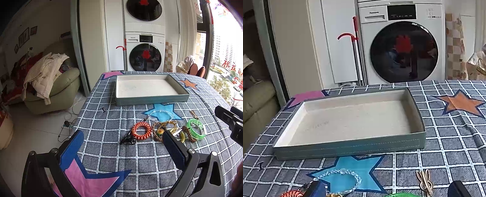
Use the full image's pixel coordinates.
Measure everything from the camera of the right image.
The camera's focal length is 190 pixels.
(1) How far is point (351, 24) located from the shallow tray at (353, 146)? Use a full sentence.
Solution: A straight line from point (351, 24) to the shallow tray at (353, 146) would be 120.4 centimeters long.
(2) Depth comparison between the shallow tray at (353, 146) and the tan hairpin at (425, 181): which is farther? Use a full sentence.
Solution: Of the shallow tray at (353, 146) and the tan hairpin at (425, 181), the one with the larger depth is the shallow tray.
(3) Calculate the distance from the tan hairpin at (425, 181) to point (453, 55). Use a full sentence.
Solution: Measured point to point, the tan hairpin at (425, 181) and point (453, 55) are 136.5 centimeters apart.
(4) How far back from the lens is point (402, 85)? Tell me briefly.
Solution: Along the camera's viewing axis, point (402, 85) is 61.2 centimeters out.
